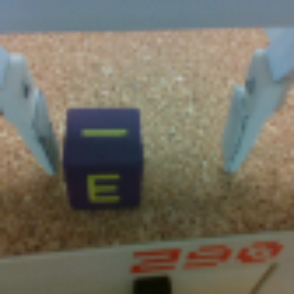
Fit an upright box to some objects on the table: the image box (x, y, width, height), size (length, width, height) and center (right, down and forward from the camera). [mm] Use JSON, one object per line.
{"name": "dark purple cube", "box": [63, 108, 81, 102], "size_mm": [34, 34, 37], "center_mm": [-20, 7, 177]}

